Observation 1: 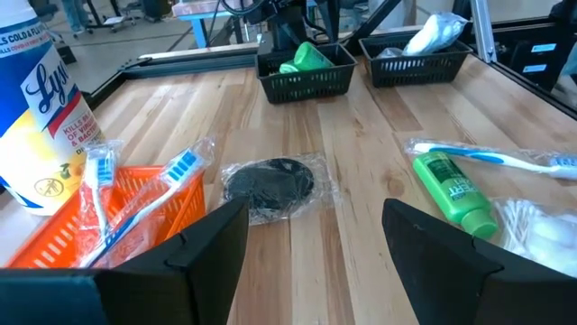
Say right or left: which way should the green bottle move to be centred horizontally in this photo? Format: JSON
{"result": "left"}

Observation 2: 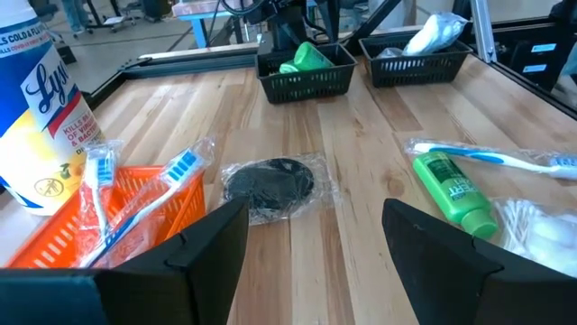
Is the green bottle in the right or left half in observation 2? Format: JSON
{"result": "right"}

